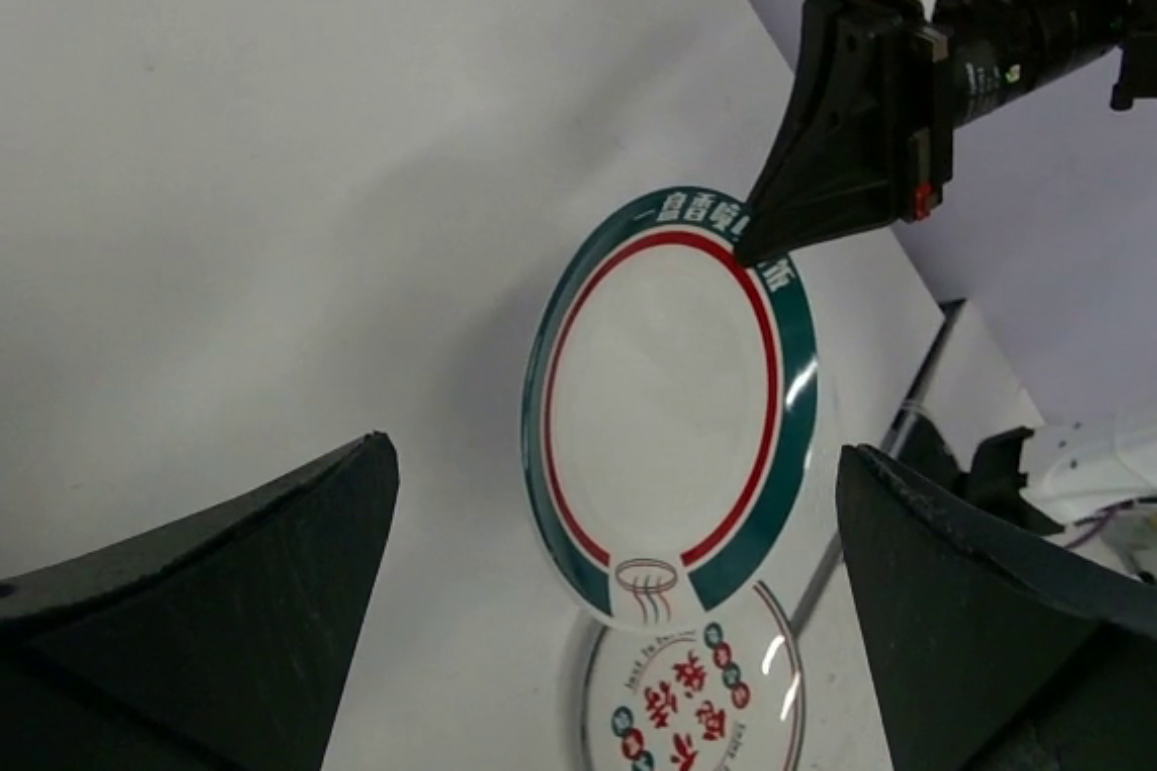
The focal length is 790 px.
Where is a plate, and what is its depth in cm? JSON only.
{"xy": [672, 407], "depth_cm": 38.5}
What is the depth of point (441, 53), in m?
0.528
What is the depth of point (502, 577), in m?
0.476
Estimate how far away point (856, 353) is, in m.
0.753
